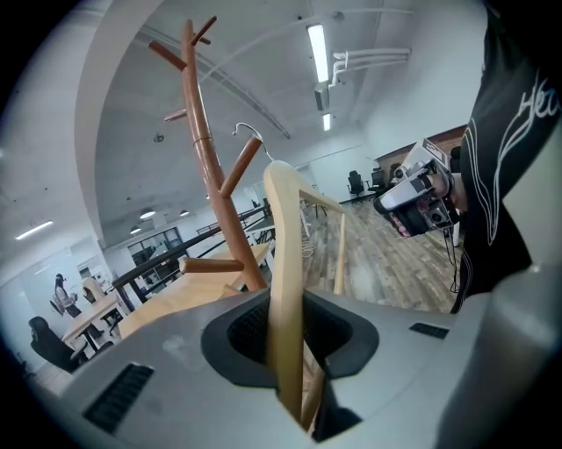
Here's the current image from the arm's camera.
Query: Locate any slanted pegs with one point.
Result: 236,171
